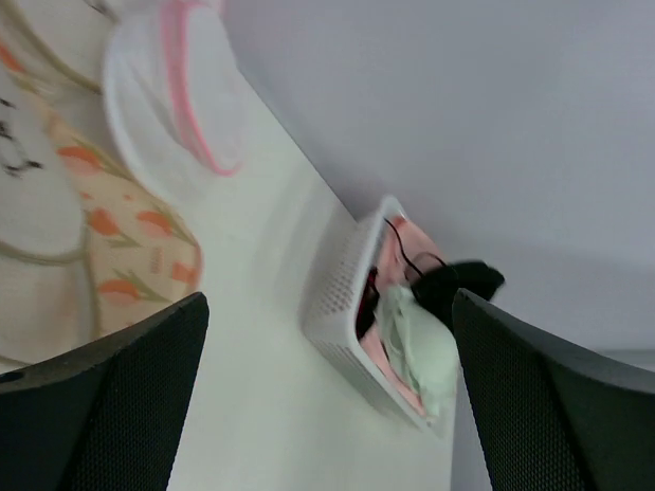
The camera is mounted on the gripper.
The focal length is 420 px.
Question: How far would I have to move to get from the spot at pixel x=301, y=60 to the laundry bag located at x=23, y=219 in a straight line (centimeters)? Reply in plain English.
Answer: I get 36.9 cm.

Question: Which has the larger depth value, the laundry bag located at x=23, y=219 or the spot at pixel x=456, y=479? Reply in plain English.
Answer: It would be the spot at pixel x=456, y=479.

Question: What distance separates the spot at pixel x=236, y=264 from the black bra located at x=468, y=279 (centimeters)? Reply in plain English.
Answer: My estimate is 34.1 cm.

